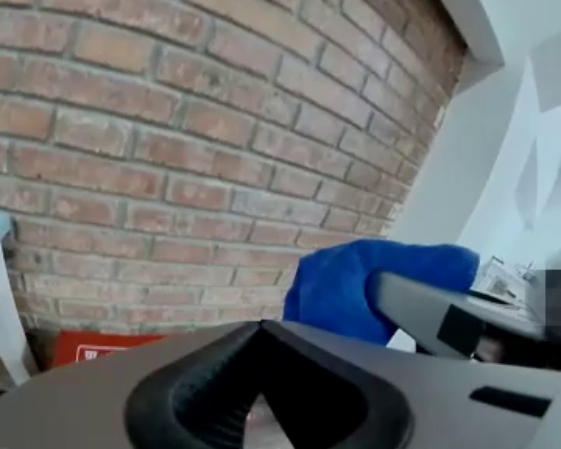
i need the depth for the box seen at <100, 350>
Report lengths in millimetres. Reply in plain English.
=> The box seen at <100, 350> lies at roughly 345 mm from the camera.
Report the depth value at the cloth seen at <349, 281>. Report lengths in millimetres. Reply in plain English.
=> From the lens, the cloth seen at <349, 281> is about 147 mm away.
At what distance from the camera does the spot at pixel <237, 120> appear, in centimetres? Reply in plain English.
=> In this image, the depth of the spot at pixel <237, 120> is roughly 35.6 cm.
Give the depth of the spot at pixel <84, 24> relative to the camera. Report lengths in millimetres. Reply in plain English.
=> Looking through the camera, the spot at pixel <84, 24> is about 185 mm away.
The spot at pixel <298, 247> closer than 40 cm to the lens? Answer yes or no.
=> No
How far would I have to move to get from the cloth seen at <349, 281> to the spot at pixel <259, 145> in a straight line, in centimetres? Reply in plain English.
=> From the cloth seen at <349, 281> to the spot at pixel <259, 145> it is 31.4 cm.
